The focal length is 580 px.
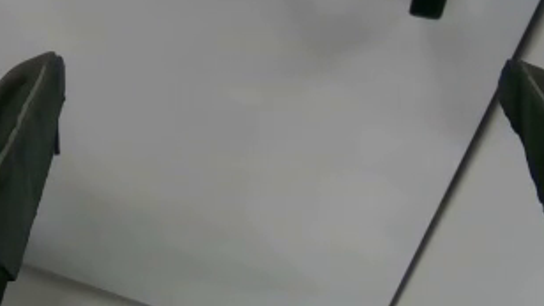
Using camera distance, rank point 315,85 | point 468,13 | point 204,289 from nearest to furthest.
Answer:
point 468,13 → point 315,85 → point 204,289

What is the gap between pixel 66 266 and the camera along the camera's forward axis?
0.628m

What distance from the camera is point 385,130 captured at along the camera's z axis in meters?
0.292

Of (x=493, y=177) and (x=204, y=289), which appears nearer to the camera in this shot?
(x=493, y=177)

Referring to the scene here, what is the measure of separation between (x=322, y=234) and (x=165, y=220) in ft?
0.423

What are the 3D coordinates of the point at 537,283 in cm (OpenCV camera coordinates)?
(15.9, 7.7, 36.5)

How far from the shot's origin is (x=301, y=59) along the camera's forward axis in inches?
10.57

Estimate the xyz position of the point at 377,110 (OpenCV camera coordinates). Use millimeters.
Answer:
(51, -21, 282)

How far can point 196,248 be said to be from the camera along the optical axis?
0.474 m

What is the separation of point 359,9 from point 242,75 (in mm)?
77

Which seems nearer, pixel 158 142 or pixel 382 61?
pixel 382 61

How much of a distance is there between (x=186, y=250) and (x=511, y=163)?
0.281 meters

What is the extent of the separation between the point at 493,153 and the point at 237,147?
0.140 meters

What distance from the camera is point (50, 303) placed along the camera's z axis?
65.5 centimetres

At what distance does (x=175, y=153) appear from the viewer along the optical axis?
1.215 feet

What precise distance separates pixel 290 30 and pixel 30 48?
16.4 cm

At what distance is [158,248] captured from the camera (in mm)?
500

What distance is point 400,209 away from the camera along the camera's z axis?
1.133 feet

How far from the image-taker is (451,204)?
32.7cm

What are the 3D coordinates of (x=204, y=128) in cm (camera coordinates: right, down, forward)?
(-4.0, -1.6, 33.9)

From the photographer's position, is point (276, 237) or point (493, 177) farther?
point (276, 237)

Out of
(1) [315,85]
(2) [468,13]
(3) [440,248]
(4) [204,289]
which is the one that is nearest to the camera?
(2) [468,13]

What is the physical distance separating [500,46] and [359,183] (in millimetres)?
127
